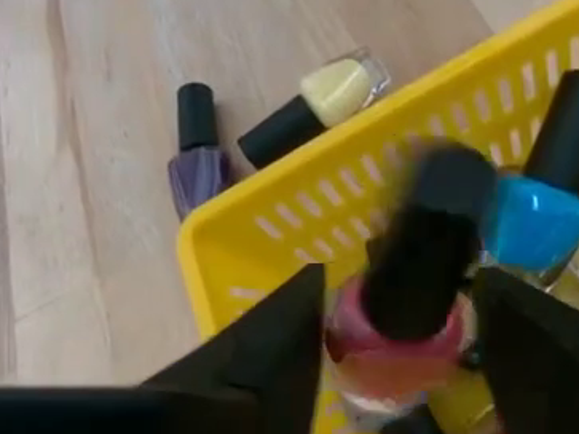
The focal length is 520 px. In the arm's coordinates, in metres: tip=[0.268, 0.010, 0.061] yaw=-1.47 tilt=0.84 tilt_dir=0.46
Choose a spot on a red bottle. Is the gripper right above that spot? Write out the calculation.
Red bottle: at (391, 350)
Going straight down, the gripper lands at: (397, 282)
Gap right in the image ≈ 0.002 m
Gap up in the image ≈ -0.015 m
Image right, in the arm's axes = (cos(yaw), sin(yaw)) = (cos(-1.47), sin(-1.47)) = (0.101, -0.995)
Image up, in the arm's axes = (-sin(yaw), cos(yaw)) = (0.995, 0.101)
Move = gap right × image right + gap up × image up = 0.002 × (0.101, -0.995) + (-0.015) × (0.995, 0.101) = (-0.015, -0.004) m
New position = tip + move = (0.268, 0.010) + (-0.015, -0.004) = (0.253, 0.006) m
Distance to move = √((-0.015)² + (-0.004)²) = 0.016 m
Lined up (within 0.02 m)? 0.016 < 0.02, so yes
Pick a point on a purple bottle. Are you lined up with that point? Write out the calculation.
Purple bottle: at (200, 158)
Going straight down, the gripper lands at: (397, 282)
Gap right in the image ≈ -0.089 m
Gap up in the image ≈ 0.066 m
Image right, in the arm's axes = (cos(yaw), sin(yaw)) = (cos(-1.47), sin(-1.47)) = (0.101, -0.995)
Image up, in the arm's axes = (-sin(yaw), cos(yaw)) = (0.995, 0.101)
Move = gap right × image right + gap up × image up = -0.089 × (0.101, -0.995) + 0.066 × (0.995, 0.101) = (0.057, 0.095) m
New position = tip + move = (0.268, 0.010) + (0.057, 0.095) = (0.325, 0.105) m
Distance to move = √(0.057² + 0.095²) = 0.111 m
Lined up (within 0.02 m)? 0.111 ≥ 0.02, so no
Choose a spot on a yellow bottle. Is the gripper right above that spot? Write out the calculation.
Yellow bottle: at (319, 101)
Going straight down, the gripper lands at: (397, 282)
Gap right in the image ≈ -0.039 m
Gap up in the image ≈ 0.082 m
Image right, in the arm's axes = (cos(yaw), sin(yaw)) = (cos(-1.47), sin(-1.47)) = (0.101, -0.995)
Image up, in the arm's axes = (-sin(yaw), cos(yaw)) = (0.995, 0.101)
Move = gap right × image right + gap up × image up = -0.039 × (0.101, -0.995) + 0.082 × (0.995, 0.101) = (0.078, 0.047) m
New position = tip + move = (0.268, 0.010) + (0.078, 0.047) = (0.346, 0.057) m
Distance to move = √(0.078² + 0.047²) = 0.091 m
Lined up (within 0.02 m)? 0.091 ≥ 0.02, so no
